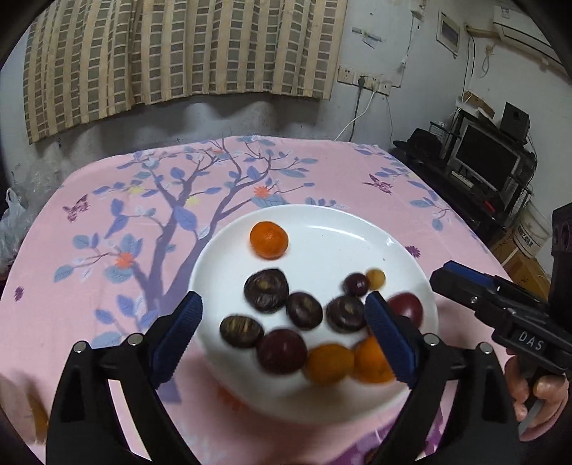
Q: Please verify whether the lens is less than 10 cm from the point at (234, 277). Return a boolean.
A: false
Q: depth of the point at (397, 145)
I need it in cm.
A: Around 103.7 cm.
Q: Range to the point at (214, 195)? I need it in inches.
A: 13.0 in or so.
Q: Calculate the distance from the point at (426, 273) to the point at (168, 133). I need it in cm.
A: About 99.6 cm apart.
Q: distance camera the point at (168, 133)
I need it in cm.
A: The camera is 77.7 cm from the point at (168, 133).
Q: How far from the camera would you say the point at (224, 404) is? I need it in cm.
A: The depth is 13.4 cm.
